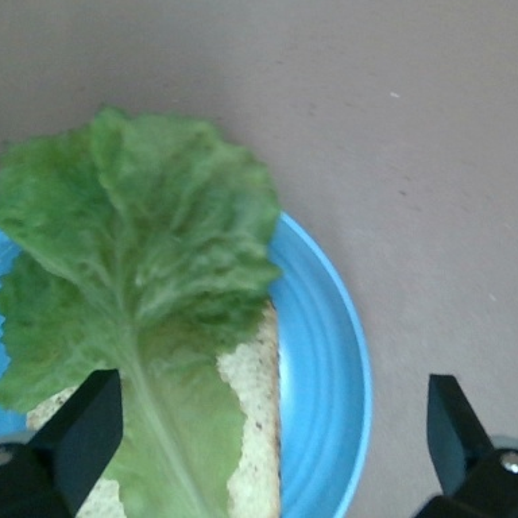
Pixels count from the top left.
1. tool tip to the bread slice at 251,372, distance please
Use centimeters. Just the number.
5.9
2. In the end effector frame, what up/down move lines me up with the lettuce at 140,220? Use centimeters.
up: 4.7
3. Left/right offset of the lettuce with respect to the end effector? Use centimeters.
left: 5.3
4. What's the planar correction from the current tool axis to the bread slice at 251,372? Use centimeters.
left: 1.5, down: 2.1
